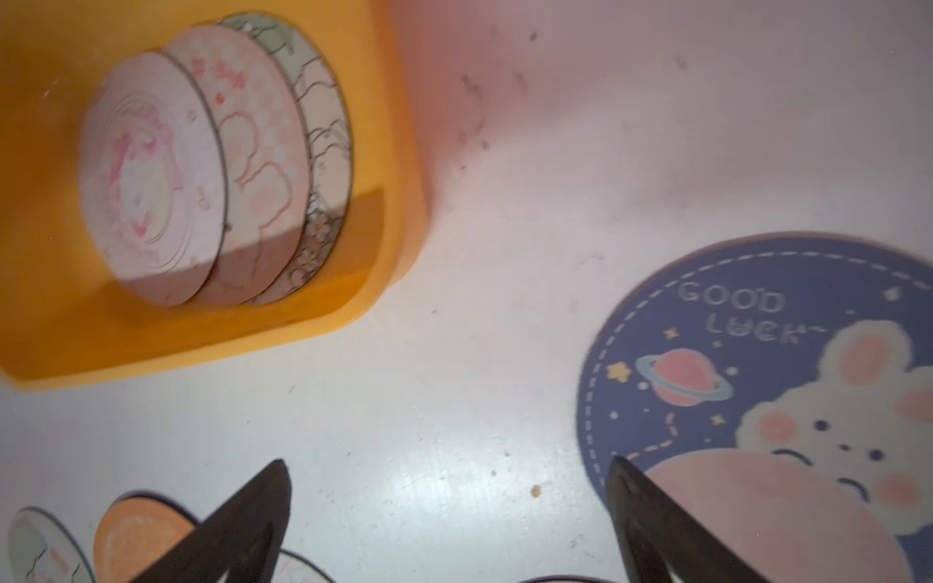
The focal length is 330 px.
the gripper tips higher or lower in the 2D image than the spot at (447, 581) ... Higher.
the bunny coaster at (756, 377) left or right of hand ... Right.
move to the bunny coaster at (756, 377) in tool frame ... Right by 0.150 m; down by 0.021 m; forward by 0.067 m.
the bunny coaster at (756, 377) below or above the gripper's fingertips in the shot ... Above.
